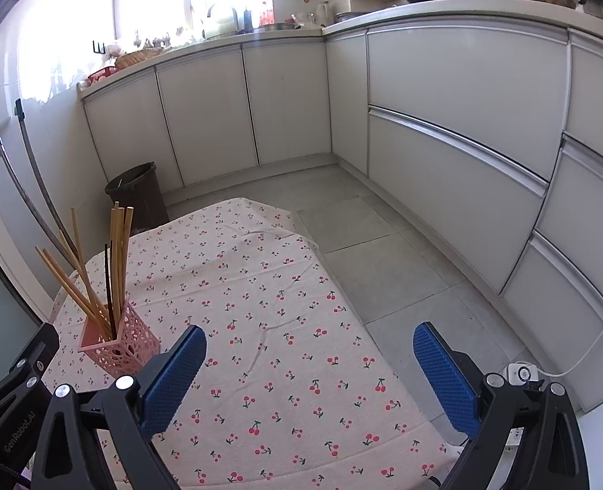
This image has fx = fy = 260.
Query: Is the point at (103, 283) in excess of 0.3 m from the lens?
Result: yes
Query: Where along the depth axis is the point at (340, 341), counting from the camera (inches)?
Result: 12.2 in
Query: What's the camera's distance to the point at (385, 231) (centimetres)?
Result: 90.2 cm
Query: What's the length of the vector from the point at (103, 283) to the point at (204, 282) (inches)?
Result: 10.6 in
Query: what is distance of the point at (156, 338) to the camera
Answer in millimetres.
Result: 322 mm
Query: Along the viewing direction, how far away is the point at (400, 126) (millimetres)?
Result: 742 mm
